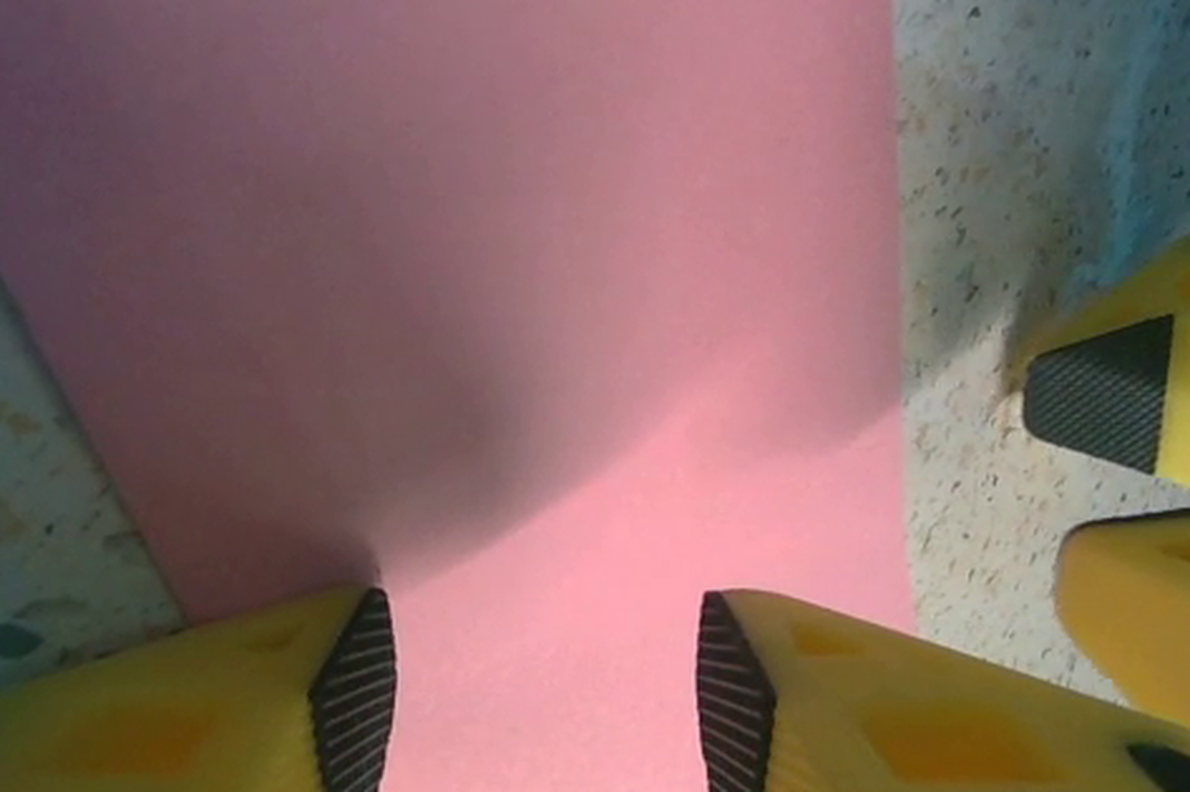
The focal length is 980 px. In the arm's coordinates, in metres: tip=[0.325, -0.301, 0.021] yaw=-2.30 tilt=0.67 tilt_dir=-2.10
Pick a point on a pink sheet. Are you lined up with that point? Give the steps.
Pink sheet: pixel (391, 51)
Spot straight below the gripper: (481, 581)
Gap right in the picture ≈ -0.008 m
Gap up in the picture ≈ 0.054 m
Picture right, in the arm's axes = (cos(yaw), sin(yaw)) = (cos(-2.30), sin(-2.30)) = (-0.666, -0.746)
Picture up, in the arm's axes = (-sin(yaw), cos(yaw)) = (0.746, -0.666)
Move = gap right · picture right + gap up · picture up = -0.008 · (-0.666, -0.746) + 0.054 · (0.746, -0.666) = (0.046, -0.030) m
Goal = tip + move = (0.325, -0.301) + (0.046, -0.030) = (0.371, -0.331) m
Distance to move = √(0.046² + (-0.030)²) = 0.055 m
Lined up (within 0.02 m)? 0.055 ≥ 0.02, so no
